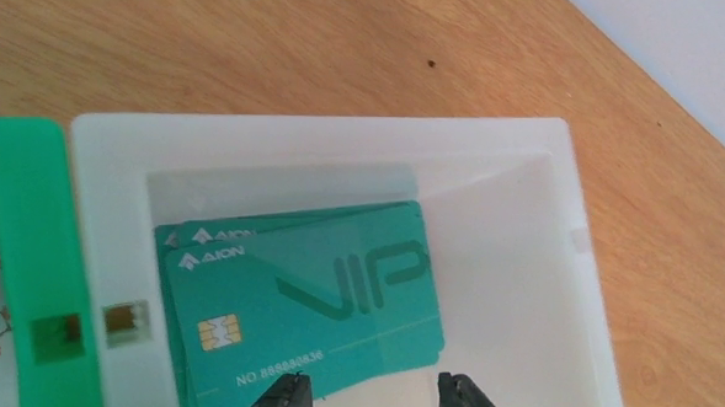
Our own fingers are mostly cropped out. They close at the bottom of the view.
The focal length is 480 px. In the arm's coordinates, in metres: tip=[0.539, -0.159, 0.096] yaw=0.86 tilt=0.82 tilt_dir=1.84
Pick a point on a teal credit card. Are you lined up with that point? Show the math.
Teal credit card: at (330, 299)
Spot straight below the gripper: (255, 369)
Gap right in the picture ≈ 0.018 m
Gap up in the picture ≈ 0.023 m
Picture right, in the arm's axes = (cos(yaw), sin(yaw)) = (cos(0.86), sin(0.86)) = (0.652, 0.758)
Picture up, in the arm's axes = (-sin(yaw), cos(yaw)) = (-0.758, 0.652)
Move = gap right · picture right + gap up · picture up = 0.018 · (0.652, 0.758) + 0.023 · (-0.758, 0.652) = (-0.006, 0.029) m
New position = tip + move = (0.539, -0.159) + (-0.006, 0.029) = (0.533, -0.130) m
Distance to move = √((-0.006)² + 0.029²) = 0.030 m
Lined up (within 0.02 m)? 0.030 ≥ 0.02, so no
